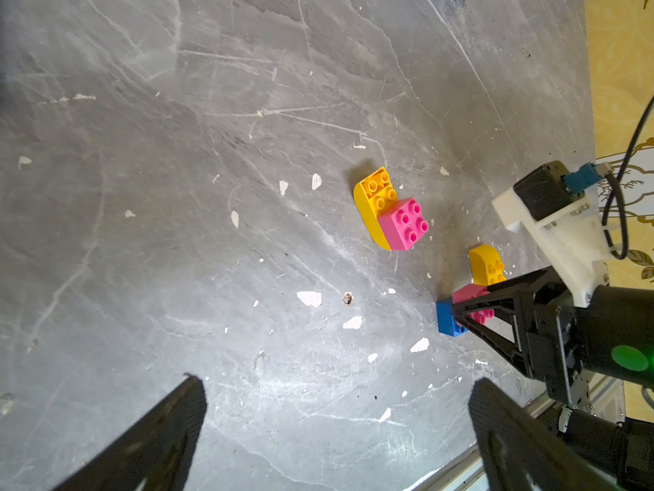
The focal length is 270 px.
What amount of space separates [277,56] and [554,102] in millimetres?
517

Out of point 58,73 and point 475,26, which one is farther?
point 475,26

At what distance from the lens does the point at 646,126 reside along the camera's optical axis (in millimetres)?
531

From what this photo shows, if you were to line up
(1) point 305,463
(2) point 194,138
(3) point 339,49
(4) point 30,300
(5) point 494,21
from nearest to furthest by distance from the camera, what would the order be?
1. (4) point 30,300
2. (2) point 194,138
3. (1) point 305,463
4. (3) point 339,49
5. (5) point 494,21

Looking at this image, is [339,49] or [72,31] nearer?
[72,31]

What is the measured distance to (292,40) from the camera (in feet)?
0.720

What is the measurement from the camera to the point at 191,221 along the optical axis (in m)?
0.181

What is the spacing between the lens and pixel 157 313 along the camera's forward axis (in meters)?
0.172

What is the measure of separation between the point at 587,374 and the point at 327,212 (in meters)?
0.223

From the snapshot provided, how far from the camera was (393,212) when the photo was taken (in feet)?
0.726

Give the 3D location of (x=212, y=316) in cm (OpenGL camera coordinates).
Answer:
(-7.6, -4.4, -18.7)

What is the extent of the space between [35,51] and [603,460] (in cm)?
66.3

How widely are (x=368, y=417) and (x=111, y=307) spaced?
0.214 metres

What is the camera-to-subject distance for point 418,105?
0.292 m

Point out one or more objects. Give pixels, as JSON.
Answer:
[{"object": "pink brick", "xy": [469, 293]}]

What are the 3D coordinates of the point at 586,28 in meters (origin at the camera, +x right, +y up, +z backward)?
(0.568, 0.444, -0.570)

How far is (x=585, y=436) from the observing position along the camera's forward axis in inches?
14.94

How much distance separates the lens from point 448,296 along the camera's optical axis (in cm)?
30.7
